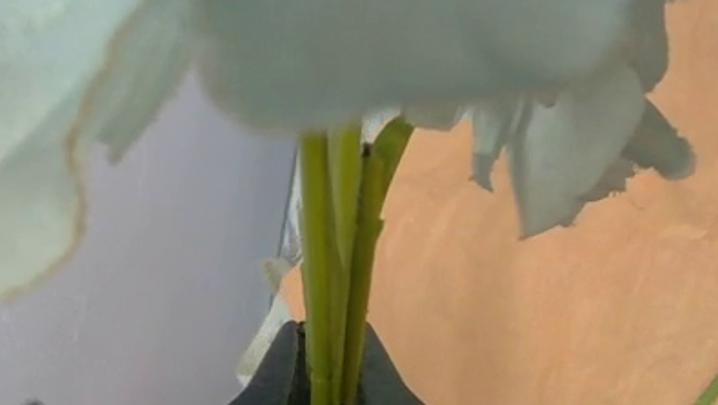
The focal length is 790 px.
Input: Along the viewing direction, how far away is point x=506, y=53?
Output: Around 6.8 centimetres
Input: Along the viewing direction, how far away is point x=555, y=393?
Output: Around 38.5 centimetres
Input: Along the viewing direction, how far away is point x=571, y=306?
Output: Around 38.6 centimetres
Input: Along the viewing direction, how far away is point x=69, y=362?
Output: Around 70.2 centimetres
